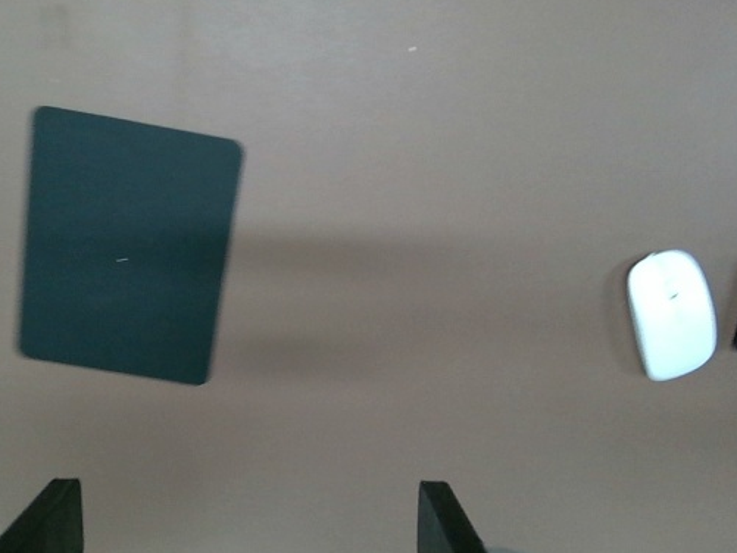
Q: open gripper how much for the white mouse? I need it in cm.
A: ~6.3 cm
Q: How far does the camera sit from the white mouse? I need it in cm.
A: ~46.0 cm
